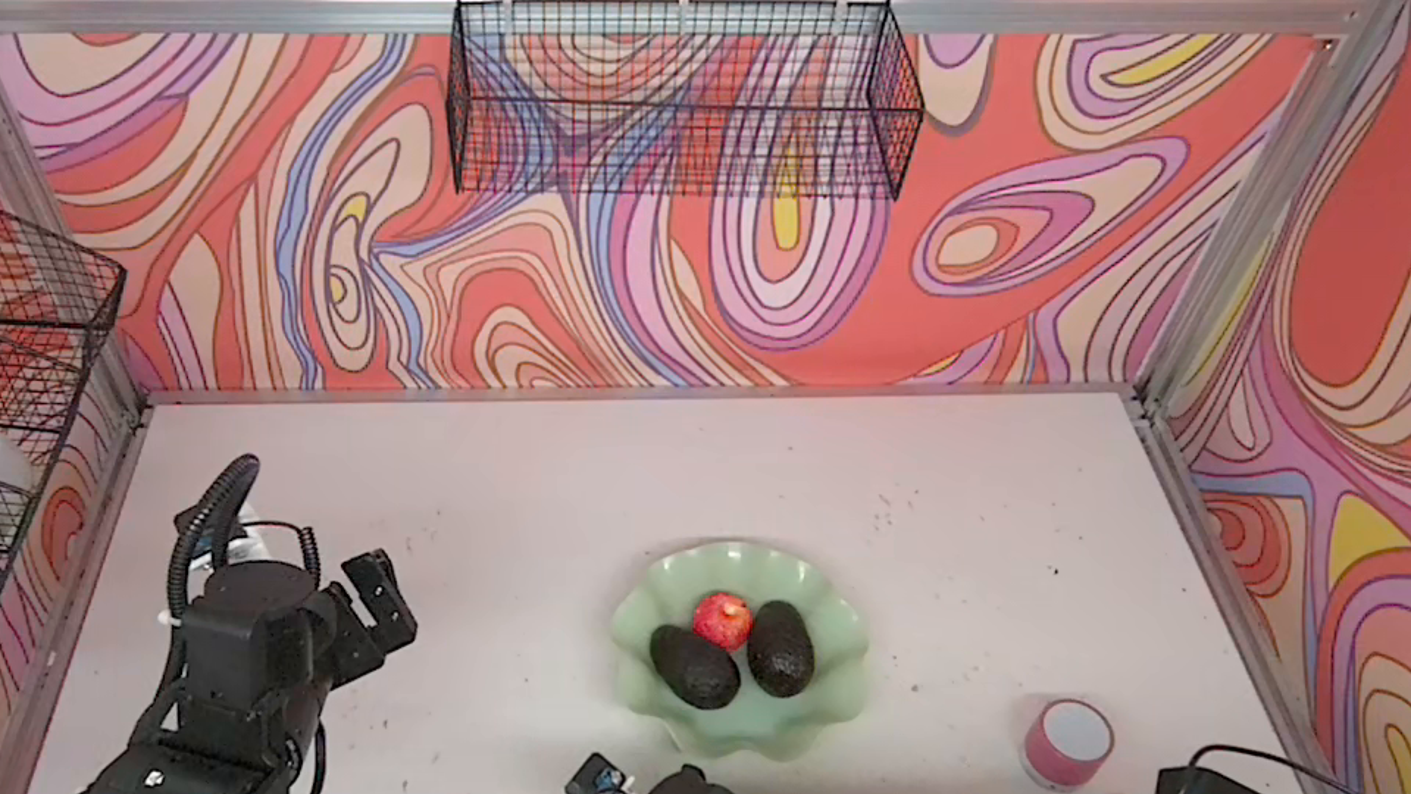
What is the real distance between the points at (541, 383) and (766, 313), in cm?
27.2
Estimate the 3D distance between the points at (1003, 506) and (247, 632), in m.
0.854
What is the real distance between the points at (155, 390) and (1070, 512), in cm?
103.9
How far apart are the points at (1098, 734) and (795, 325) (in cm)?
53.7
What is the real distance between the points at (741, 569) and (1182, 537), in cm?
48.8
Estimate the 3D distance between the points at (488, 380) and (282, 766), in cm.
74.9
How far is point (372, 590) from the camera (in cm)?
69.9
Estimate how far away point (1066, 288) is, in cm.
118.8
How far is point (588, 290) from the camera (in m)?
1.178
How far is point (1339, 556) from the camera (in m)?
0.992
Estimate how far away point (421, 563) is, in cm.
110.4
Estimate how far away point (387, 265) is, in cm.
114.8
